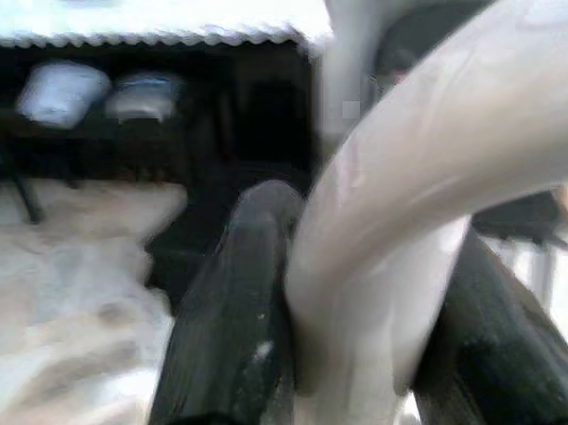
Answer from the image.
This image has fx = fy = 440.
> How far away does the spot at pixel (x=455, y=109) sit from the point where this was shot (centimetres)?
6.3 centimetres from the camera.
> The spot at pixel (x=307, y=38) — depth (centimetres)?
Its depth is about 103.2 centimetres.
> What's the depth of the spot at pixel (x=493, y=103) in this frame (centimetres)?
Close to 6.1 centimetres.
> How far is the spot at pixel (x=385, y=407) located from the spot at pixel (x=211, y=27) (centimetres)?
That's roughly 113.1 centimetres.
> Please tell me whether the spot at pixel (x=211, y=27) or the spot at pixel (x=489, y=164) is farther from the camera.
The spot at pixel (x=211, y=27) is further.
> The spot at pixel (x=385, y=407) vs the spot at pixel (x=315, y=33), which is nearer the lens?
It's the spot at pixel (x=385, y=407).
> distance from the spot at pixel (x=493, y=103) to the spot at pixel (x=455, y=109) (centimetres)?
It's about 0.5 centimetres.
